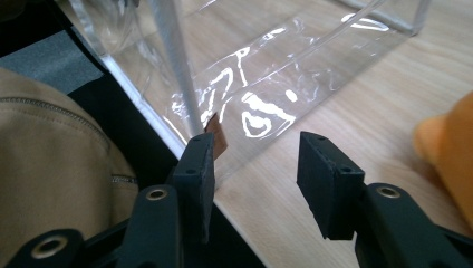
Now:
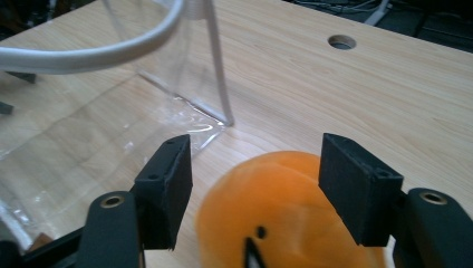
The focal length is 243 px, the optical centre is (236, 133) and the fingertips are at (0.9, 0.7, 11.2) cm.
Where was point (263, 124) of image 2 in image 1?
[468, 38]
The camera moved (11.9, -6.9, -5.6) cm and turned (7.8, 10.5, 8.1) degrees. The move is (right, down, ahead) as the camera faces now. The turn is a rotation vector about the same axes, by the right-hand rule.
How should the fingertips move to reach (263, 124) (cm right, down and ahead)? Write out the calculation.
In image 1: (468, 38)
Lens distortion: small
Corrected for the turn = (468, 38) rotated by (-7.8, -10.5, -8.1) degrees = (377, 61)
Parallax in x = 377 - 263 = 114 px
Pixels from centre = 377 - 236 = 141 px
Depth = (focal length * move right - pixels from centre * move ahead) / parallax = (243 * 11.9 - 141 * (-5.6)) / 114 = (2891.7 - (-789.6)) / 114 = 3681.3 / 114 = 32.3 cm
Right of the camera = (x - centre x) * depth / focal length = (263 - 236) * 32.3 / 243 = 3.6 cm
Down from the camera = (y - centre y) * depth / focal length = (124 - 133) * 32.3 / 243 = -1.2 cm
Offset = (right, down, depth) - fingertips = (3.6, -1.2, 32.3) - (0.9, 0.7, 11.2) = (2.7, -1.9, 21.1) cm
If I closed now, would that point be between the fingertips? no
